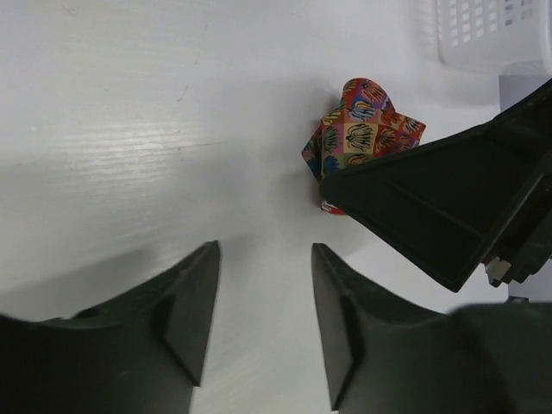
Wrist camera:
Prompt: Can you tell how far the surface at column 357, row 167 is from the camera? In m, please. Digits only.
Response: 0.17

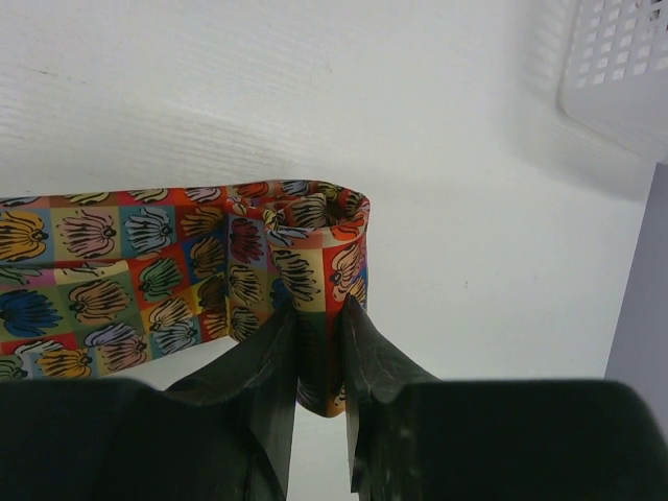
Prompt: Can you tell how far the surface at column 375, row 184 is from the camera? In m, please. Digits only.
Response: 0.23

